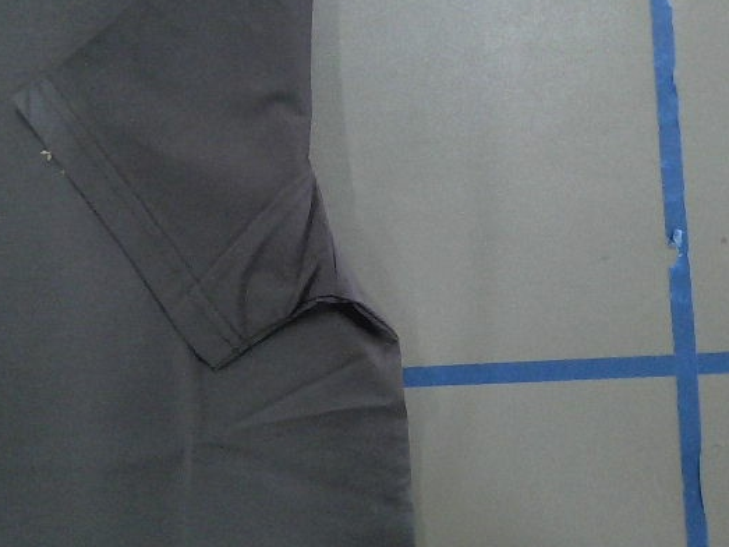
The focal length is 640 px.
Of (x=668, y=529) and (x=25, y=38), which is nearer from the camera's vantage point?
(x=668, y=529)

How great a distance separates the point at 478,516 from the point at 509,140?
0.181 m

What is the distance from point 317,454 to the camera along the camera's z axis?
31.2 centimetres

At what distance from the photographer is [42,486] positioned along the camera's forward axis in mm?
319

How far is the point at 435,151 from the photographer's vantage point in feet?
1.034

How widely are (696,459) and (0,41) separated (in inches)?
15.82

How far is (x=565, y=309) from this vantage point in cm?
31.0

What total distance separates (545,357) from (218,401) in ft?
0.524

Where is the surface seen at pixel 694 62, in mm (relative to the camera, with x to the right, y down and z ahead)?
(157, -100, 310)

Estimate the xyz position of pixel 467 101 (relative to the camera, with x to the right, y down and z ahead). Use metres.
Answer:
(0.050, -0.084, 0.315)

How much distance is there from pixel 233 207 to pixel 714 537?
275 millimetres

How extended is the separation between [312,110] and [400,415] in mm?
155

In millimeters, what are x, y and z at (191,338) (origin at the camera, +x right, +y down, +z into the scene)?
(-85, 32, 314)

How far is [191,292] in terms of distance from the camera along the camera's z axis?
31.5cm

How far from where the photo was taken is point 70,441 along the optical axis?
31.9 cm

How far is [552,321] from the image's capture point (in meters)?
0.310

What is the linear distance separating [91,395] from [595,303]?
251 millimetres

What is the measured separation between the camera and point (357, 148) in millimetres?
318

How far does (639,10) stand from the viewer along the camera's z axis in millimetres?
312
